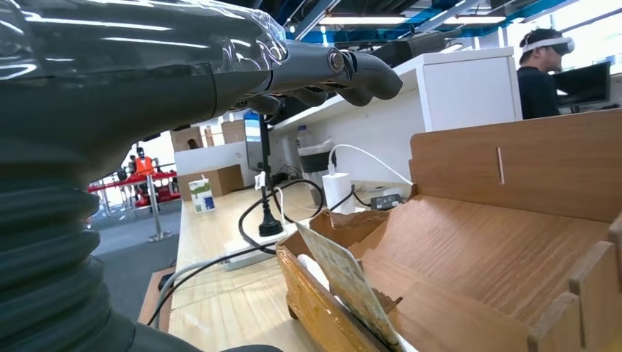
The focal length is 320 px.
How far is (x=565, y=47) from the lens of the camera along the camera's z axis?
1619 millimetres

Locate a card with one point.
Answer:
[344, 282]
